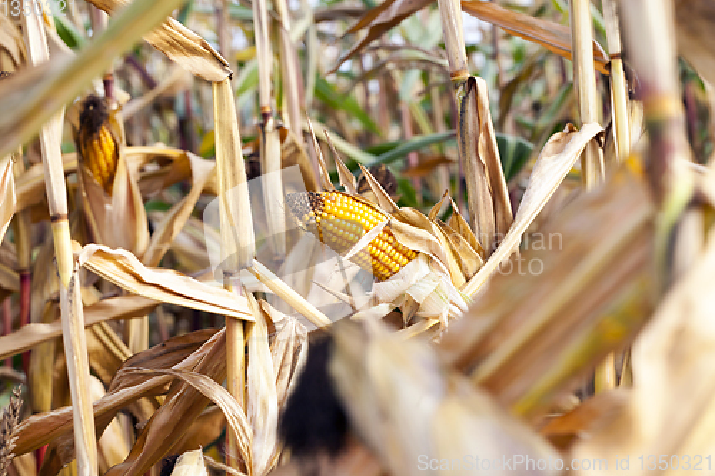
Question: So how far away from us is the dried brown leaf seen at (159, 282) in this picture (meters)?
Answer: 0.62 meters

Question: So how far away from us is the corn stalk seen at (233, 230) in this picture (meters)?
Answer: 0.62 meters

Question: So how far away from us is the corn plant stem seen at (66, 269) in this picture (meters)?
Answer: 0.58 meters

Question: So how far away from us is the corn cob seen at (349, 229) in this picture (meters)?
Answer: 0.65 meters

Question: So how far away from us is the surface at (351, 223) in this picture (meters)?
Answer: 0.65 meters

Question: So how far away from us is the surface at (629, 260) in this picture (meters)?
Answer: 0.33 meters

